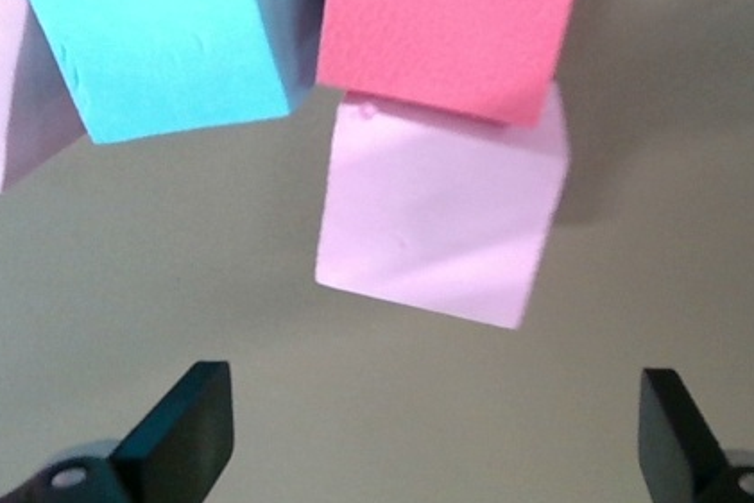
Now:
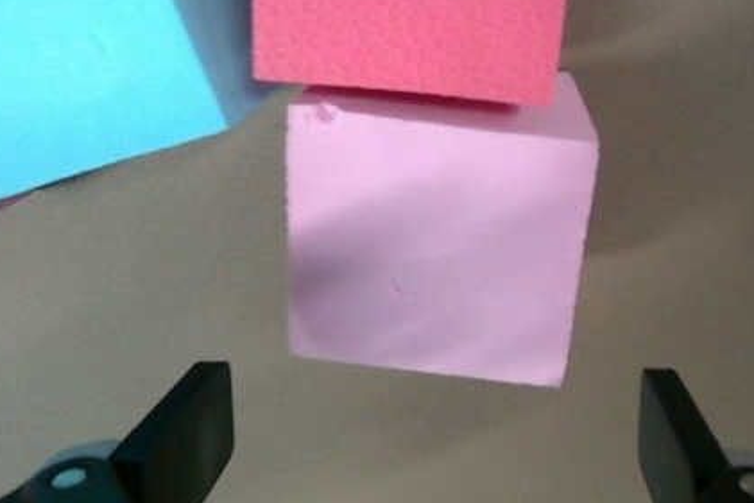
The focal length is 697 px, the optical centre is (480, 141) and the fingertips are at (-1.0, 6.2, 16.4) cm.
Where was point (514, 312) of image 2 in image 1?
[489, 273]
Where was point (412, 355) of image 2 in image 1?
[408, 294]
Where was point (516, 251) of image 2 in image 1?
[496, 230]
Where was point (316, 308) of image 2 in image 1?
[339, 253]
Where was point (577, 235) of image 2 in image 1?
[542, 224]
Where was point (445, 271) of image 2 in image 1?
[440, 237]
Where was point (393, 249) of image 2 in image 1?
[403, 216]
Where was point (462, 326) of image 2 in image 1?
[449, 278]
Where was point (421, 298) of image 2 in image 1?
[420, 253]
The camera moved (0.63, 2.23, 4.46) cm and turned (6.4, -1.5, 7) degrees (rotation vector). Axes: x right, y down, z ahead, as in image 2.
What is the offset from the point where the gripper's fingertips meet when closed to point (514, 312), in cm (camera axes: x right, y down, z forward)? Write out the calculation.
Match in image 1: (489, 273)
Lens distortion: small
With the camera's turn undone = (489, 273) rotated by (-6.4, 1.5, -7) degrees = (529, 352)
Shift in y = 352 - 312 = 40 px
Pixels from centre = 352 - 141 = 211 px
Depth = (focal length * move down - pixels from centre * move ahead) / shift = (697 * 2.23 - 211 * 4.46) / 40 = (1554.31 - 941.06) / 40 = 613.25 / 40 = 15.3 cm
Right of the camera = (x - centre x) * depth / focal length = (514 - 480) * 15.3 / 697 = 0.7 cm
Down from the camera = (y - centre y) * depth / focal length = (312 - 141) * 15.3 / 697 = 3.8 cm
Offset = (right, down, depth) - fingertips = (0.7, 3.8, 15.3) - (-1.0, 6.2, 16.4) = (1.7, -2.4, -1.1) cm
Between the fingers? no
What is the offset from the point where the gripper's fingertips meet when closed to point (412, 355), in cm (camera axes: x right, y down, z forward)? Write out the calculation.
Match in image 1: (408, 294)
Lens distortion: small
With the camera's turn undone = (408, 294) rotated by (-6.4, 1.5, -7) degrees = (449, 384)
Shift in x = 449 - 412 = 37 px
Pixels from centre = 449 - 480 = -31 px
Depth = (focal length * move right - pixels from centre * move ahead) / shift = (697 * 0.63 - (-31) * 4.46) / 37 = (439.11 - (-138.26)) / 37 = 577.37 / 37 = 15.6 cm
Right of the camera = (x - centre x) * depth / focal length = (412 - 480) * 15.6 / 697 = -1.5 cm
Down from the camera = (y - centre y) * depth / focal length = (355 - 141) * 15.6 / 697 = 4.8 cm
Offset = (right, down, depth) - fingertips = (-1.5, 4.8, 15.6) - (-1.0, 6.2, 16.4) = (-0.5, -1.4, -0.8) cm
Between the fingers? maybe
